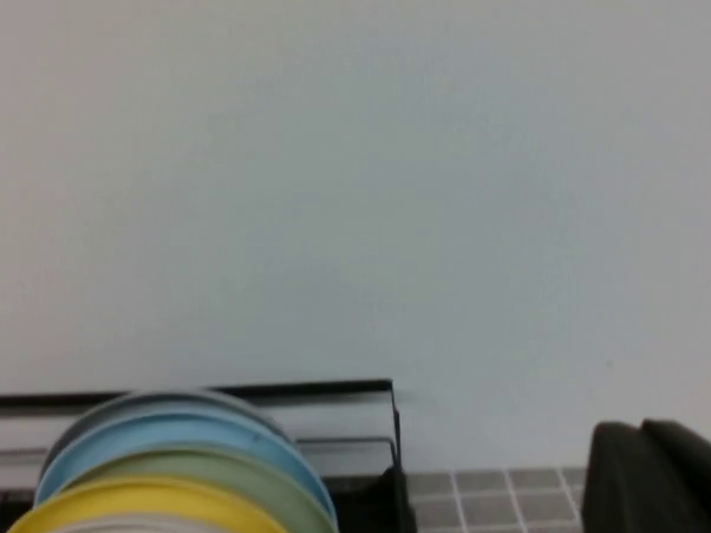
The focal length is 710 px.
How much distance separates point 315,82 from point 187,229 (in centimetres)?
14.4

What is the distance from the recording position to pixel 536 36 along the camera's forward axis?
1.510 feet

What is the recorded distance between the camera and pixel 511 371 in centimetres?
58.5

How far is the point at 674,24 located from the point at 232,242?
329 mm

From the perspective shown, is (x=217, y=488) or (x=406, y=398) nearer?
(x=217, y=488)

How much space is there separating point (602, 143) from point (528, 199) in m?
0.06

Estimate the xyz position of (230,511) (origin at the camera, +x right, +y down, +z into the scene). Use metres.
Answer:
(-0.061, 0.120, 0.352)

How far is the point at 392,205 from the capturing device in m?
0.51

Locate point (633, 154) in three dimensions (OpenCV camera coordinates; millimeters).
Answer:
(191, -77, 498)

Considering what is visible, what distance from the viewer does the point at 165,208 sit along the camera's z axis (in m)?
0.52

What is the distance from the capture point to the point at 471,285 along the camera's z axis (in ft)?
1.79

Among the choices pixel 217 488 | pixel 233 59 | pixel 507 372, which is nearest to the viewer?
pixel 217 488

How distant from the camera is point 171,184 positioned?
507 millimetres

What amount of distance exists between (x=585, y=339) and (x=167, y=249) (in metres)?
0.33

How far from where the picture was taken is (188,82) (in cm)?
47.3

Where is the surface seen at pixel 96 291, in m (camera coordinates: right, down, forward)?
(-0.197, 0.019, 0.549)

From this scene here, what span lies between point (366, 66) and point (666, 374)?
1.146ft

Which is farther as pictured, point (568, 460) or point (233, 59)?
point (568, 460)

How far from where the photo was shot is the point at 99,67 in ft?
1.54

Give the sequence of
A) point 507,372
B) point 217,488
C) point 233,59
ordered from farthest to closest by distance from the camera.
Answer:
point 507,372, point 233,59, point 217,488

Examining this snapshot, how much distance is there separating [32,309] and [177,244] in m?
0.13

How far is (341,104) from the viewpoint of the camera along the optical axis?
479 millimetres

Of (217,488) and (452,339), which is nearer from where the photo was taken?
(217,488)
